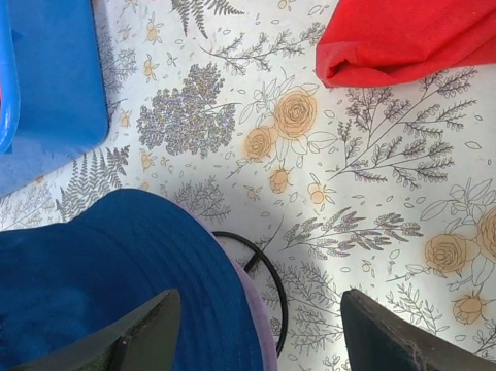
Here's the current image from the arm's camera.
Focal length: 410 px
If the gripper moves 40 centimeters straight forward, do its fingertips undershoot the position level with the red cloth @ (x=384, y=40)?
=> nope
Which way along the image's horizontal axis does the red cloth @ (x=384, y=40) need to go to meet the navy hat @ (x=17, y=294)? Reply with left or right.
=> left
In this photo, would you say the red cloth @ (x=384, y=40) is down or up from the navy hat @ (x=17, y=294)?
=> up
